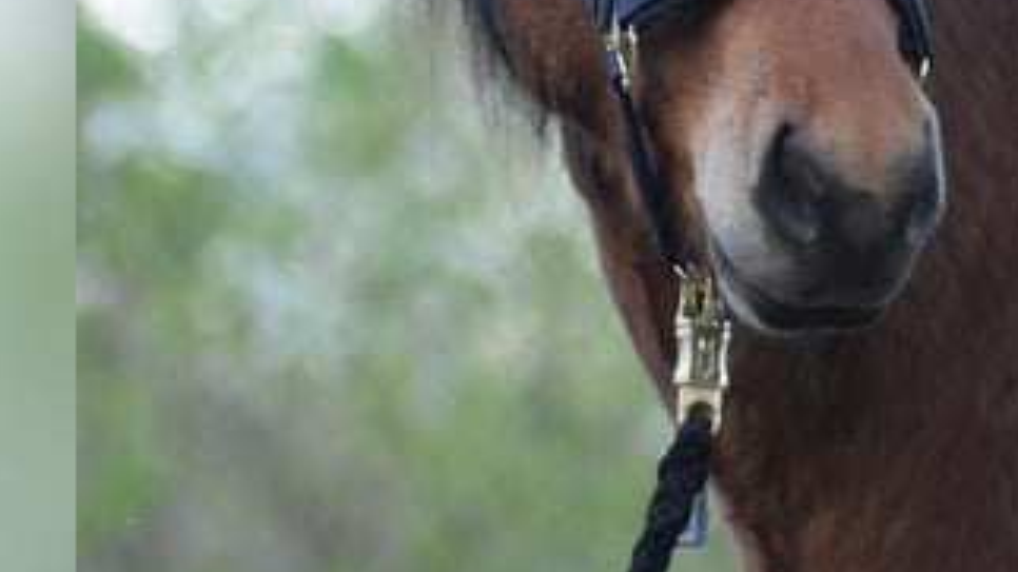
Verify: width of the brass buckle at (700, 346) > 0.04 meters? Return JSON.
Answer:
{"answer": false}
Before I go further, how long is the brass buckle at (700, 346) (m)? Return JSON.
Answer:
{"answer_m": 0.09}
